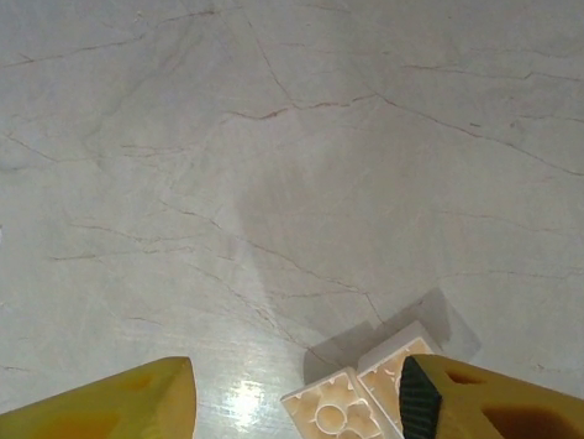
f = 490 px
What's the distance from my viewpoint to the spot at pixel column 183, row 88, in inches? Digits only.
8.7
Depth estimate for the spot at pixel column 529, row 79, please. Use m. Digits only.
0.192
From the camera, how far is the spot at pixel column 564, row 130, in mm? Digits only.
192
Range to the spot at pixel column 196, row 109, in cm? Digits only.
22.1
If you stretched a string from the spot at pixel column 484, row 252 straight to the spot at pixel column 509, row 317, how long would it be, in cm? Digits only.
2.9
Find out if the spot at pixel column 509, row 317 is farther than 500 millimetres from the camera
No.
